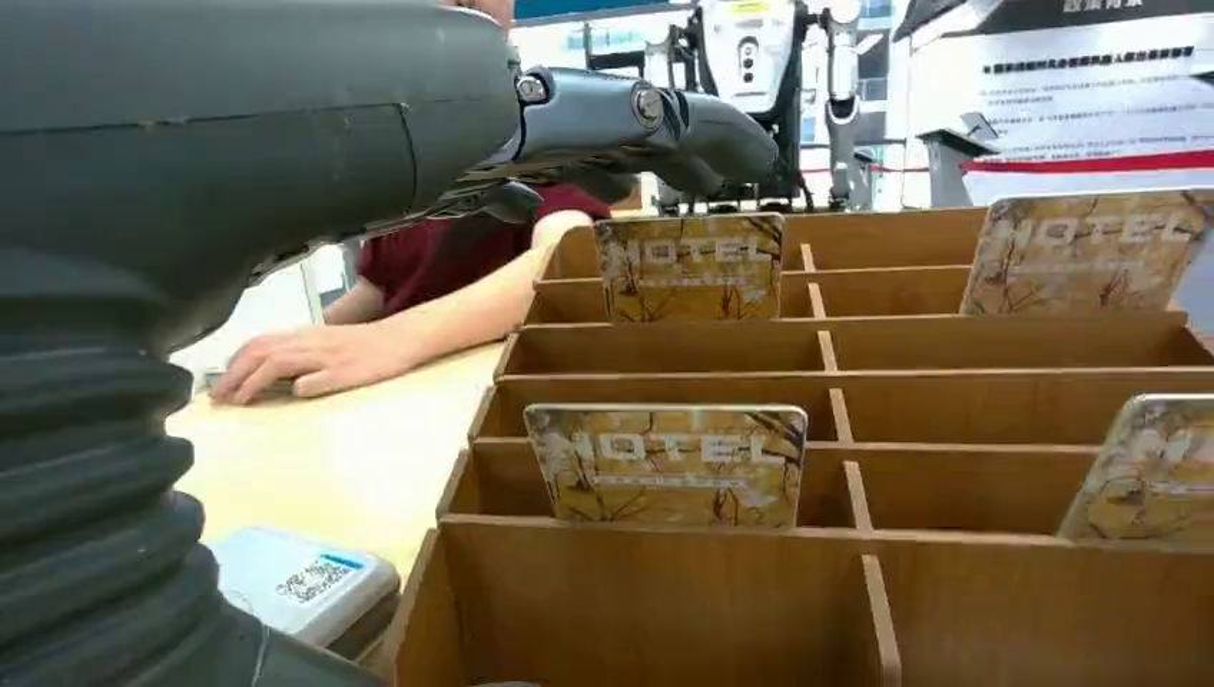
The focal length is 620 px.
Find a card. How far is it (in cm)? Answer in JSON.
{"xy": [689, 268], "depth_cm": 18.7}
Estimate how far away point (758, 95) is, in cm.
154.5
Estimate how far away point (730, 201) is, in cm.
178.6
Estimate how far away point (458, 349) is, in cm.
58.9
